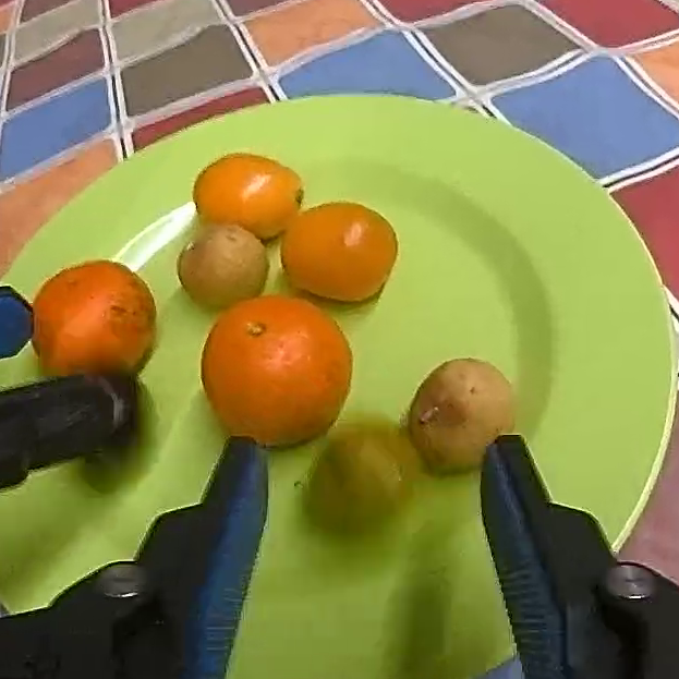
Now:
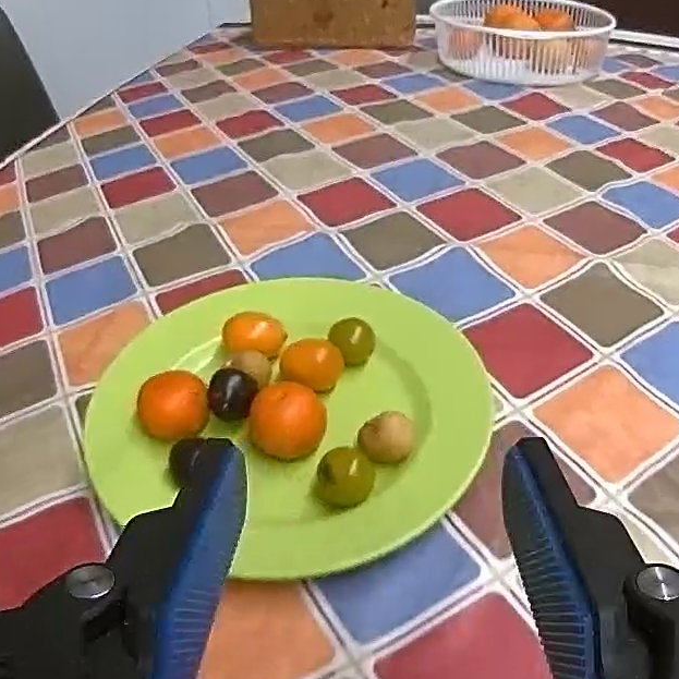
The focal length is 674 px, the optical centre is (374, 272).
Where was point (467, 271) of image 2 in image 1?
[617, 94]
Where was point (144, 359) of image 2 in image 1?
[77, 236]
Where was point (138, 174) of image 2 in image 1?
out of view
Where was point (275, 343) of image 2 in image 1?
[281, 210]
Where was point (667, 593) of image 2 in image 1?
on the gripper
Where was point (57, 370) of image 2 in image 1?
out of view
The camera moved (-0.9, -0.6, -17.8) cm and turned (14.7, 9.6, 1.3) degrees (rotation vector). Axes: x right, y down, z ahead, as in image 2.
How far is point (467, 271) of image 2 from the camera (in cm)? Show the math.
In image 1: (617, 94)
Lens distortion: too large to triangulate
Depth ≈ 48.1 cm
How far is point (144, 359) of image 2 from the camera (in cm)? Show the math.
In image 1: (77, 236)
Lens distortion: too large to triangulate
Depth ≈ 38.4 cm
